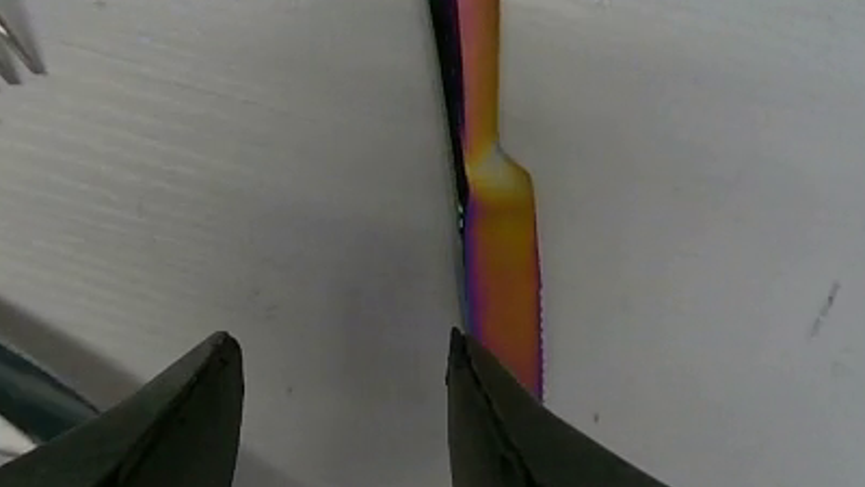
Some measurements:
<question>The gripper must shift which way to line up with the iridescent metal knife @ [466, 50], left or right?</question>
<answer>right</answer>
<question>Would moving the gripper 0.1 meters in its pointing direction leave it still before the iridescent metal knife @ [466, 50]? Answer yes or no.</question>
<answer>No</answer>
